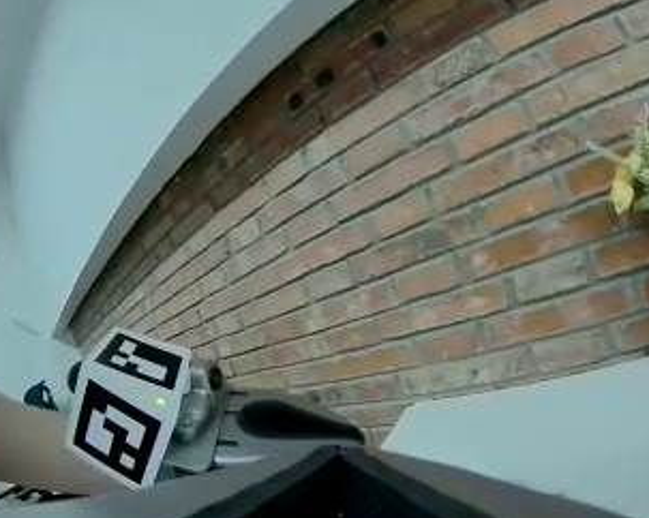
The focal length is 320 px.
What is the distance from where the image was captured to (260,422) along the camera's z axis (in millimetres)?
236

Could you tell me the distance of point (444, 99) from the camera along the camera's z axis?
442mm

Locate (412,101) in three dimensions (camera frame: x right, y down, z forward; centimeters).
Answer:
(13.3, -24.7, 47.0)

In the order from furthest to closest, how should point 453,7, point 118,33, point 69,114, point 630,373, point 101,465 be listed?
point 69,114
point 118,33
point 453,7
point 630,373
point 101,465

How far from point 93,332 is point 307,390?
4.959 ft

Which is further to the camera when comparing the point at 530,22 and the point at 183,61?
the point at 183,61

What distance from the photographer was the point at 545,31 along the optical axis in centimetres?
34.1

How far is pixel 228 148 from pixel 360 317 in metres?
0.474

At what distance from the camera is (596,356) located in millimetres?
370

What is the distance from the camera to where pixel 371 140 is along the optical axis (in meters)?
0.519

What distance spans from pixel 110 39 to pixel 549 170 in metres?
1.057

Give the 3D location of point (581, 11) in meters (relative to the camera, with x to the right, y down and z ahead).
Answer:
(0.339, -0.345, 0.305)

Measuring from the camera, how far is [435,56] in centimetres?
43.4

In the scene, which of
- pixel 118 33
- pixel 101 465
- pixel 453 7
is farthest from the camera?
pixel 118 33

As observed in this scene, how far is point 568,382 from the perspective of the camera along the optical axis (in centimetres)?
38.2

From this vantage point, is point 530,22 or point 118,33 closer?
point 530,22

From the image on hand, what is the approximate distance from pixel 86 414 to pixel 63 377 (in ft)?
7.827

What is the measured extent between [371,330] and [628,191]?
0.456m

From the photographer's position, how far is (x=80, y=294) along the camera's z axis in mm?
1325

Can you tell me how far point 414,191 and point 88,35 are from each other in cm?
110.1

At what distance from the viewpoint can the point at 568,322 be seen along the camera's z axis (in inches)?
15.36

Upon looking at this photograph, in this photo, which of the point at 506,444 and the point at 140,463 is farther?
the point at 506,444

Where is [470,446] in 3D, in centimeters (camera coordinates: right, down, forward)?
(19.3, 25.1, 36.9)
